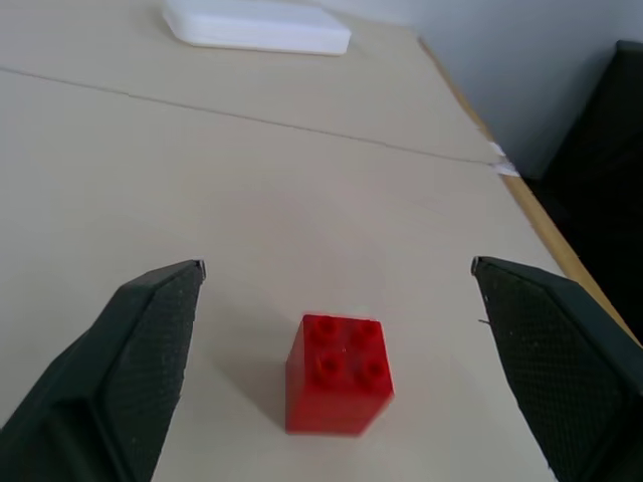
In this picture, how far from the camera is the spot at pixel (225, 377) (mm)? Roughly 148 millimeters from the viewpoint.
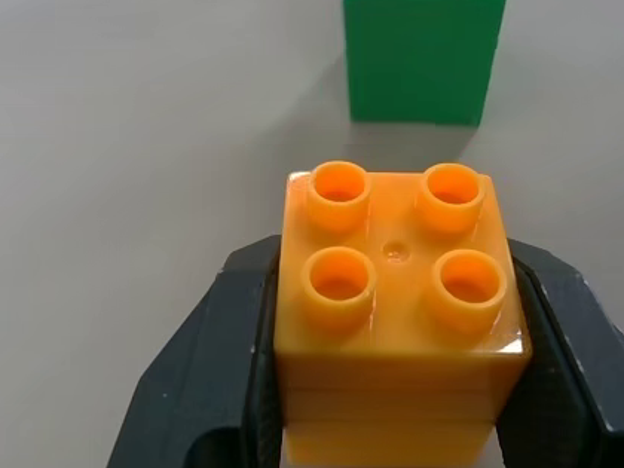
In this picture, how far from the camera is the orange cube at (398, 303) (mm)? Roughly 74 millimeters from the viewpoint.
